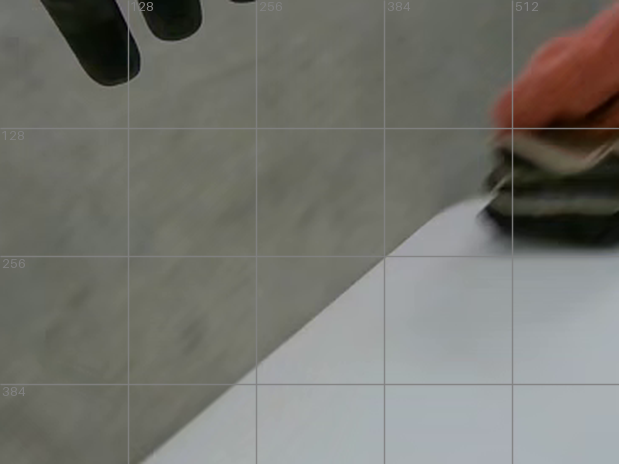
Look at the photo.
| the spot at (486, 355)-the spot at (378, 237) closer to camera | spot at (486, 355) |
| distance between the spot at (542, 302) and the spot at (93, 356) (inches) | 16.4 |
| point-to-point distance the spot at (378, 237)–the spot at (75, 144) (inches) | 15.8 |
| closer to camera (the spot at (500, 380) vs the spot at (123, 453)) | spot at (500, 380) |
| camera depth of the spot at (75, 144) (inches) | 25.9 |
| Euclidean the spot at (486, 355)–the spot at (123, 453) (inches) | 14.3 |
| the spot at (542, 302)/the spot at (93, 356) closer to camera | spot at (542, 302) |
